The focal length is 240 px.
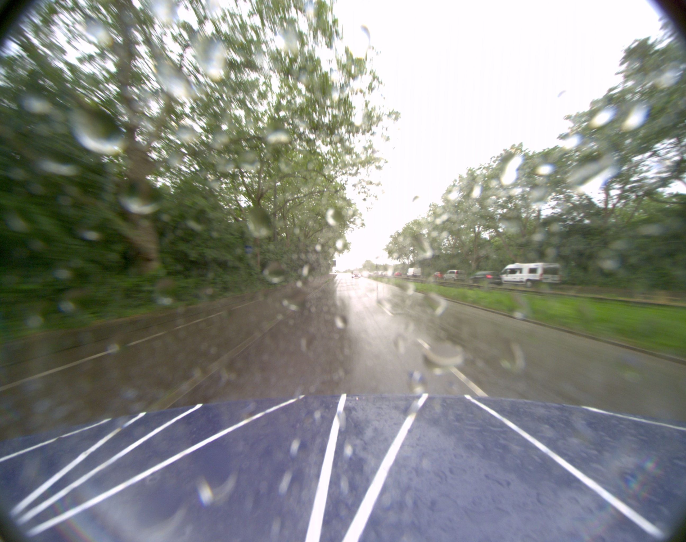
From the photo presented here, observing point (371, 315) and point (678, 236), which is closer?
point (371, 315)

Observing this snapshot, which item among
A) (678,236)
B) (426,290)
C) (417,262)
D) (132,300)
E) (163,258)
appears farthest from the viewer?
(417,262)

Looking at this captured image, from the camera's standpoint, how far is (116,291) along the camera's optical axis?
24.0 feet

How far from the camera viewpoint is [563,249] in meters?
25.6

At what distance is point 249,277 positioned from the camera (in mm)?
16760

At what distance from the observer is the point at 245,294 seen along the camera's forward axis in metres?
15.0

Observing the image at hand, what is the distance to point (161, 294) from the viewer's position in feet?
28.0

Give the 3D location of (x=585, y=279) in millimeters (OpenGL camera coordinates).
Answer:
(24831, -620, -24761)

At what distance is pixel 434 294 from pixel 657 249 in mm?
22360

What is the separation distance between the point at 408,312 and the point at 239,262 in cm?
1005

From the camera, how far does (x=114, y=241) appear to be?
23.9 ft

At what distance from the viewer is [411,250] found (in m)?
78.0

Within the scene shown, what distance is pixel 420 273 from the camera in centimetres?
6030

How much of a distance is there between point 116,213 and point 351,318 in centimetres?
982

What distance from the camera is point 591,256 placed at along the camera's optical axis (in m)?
23.4

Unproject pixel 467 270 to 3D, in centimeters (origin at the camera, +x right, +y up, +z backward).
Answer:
(2500, 57, -4901)

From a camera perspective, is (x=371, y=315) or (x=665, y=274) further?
(x=665, y=274)

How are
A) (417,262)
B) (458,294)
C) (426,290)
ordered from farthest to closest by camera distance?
(417,262), (426,290), (458,294)

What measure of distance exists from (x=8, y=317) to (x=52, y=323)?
83 cm

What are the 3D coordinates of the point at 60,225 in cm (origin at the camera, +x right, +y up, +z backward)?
(-725, 124, -615)

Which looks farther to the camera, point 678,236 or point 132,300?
point 678,236

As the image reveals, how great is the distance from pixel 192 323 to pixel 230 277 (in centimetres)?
718

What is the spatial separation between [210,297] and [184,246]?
2.47 m
